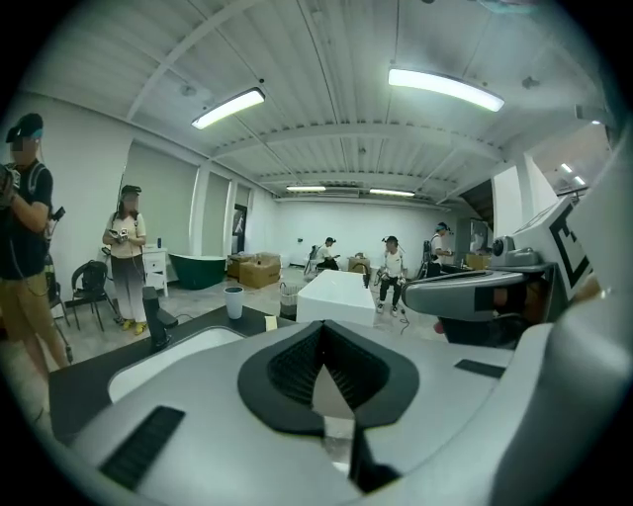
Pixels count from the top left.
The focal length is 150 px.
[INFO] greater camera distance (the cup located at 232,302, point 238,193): Point 238,193.
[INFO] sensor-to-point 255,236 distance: 4.7 m.
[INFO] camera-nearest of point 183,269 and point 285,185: Point 183,269.
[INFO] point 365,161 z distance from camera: 2.9 m.
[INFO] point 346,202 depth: 4.7 m.
